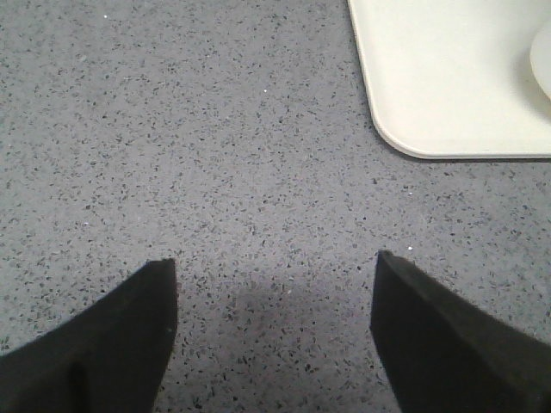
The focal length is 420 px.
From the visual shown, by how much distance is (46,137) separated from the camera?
262 mm

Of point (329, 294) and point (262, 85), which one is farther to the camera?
point (262, 85)

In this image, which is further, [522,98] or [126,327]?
[522,98]

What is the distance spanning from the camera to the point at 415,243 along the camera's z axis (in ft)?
0.83

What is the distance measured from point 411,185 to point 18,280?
232mm

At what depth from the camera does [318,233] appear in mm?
250

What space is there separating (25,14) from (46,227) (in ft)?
0.57

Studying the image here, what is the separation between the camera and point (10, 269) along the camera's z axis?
0.22m

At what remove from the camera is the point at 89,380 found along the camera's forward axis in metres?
0.07

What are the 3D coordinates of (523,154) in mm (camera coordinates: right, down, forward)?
(163, -22, 281)

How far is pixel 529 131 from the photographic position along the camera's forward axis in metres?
0.30

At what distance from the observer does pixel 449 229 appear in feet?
0.85

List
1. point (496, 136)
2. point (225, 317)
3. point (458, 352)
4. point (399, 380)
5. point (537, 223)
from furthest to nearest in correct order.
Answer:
point (496, 136), point (537, 223), point (225, 317), point (399, 380), point (458, 352)

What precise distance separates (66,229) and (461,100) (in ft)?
0.90

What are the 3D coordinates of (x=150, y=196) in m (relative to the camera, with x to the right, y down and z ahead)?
(-0.075, 0.005, 0.251)

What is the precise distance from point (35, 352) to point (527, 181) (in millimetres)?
297

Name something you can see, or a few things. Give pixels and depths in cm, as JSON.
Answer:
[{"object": "plate", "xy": [430, 95], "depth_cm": 30.8}]

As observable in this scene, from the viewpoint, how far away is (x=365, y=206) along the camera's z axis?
261 mm
